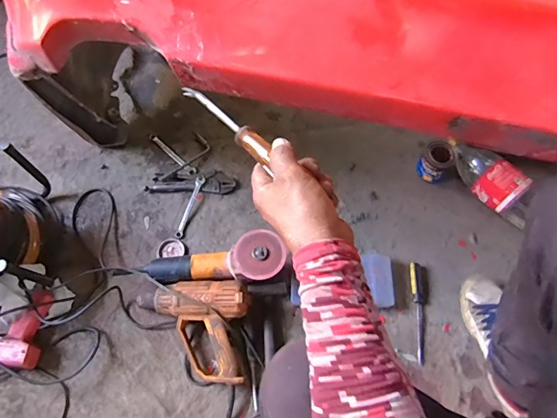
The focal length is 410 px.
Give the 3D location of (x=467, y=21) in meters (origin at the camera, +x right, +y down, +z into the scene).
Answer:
(0.181, -0.179, 0.398)

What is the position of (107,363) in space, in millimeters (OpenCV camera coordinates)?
(-347, 312, 818)

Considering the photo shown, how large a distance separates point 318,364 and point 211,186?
72.3 centimetres

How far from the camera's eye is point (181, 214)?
96.0 cm

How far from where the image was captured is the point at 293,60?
456 mm

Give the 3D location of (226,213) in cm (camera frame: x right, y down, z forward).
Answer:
(-12.4, 1.2, 96.4)

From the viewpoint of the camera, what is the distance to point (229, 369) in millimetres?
780

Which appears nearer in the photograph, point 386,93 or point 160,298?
point 386,93

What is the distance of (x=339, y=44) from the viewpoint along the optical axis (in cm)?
43.8

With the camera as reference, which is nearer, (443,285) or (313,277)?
(313,277)

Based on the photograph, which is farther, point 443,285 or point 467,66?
point 443,285

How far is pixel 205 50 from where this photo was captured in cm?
48.2

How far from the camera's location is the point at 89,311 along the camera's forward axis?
2.878 ft

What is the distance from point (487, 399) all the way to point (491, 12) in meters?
0.71

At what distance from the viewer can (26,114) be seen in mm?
1115

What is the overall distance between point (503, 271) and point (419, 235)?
7.26 inches

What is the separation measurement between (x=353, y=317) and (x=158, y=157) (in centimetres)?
84.7

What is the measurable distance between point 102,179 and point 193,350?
49.4 cm

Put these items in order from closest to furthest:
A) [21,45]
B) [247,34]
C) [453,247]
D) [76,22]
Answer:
[247,34]
[76,22]
[21,45]
[453,247]

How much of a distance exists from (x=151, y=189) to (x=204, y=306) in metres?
0.35

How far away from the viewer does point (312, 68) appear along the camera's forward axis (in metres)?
0.46

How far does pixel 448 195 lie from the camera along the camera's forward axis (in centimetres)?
96.8

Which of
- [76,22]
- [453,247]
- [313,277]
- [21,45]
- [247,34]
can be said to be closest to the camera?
[313,277]
